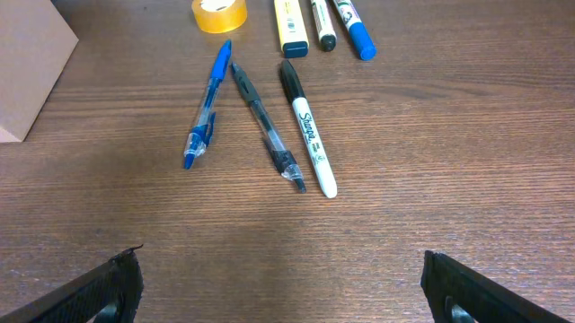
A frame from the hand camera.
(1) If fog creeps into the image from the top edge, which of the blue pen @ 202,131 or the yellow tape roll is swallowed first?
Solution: The yellow tape roll.
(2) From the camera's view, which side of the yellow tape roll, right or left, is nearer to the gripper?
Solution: Right.
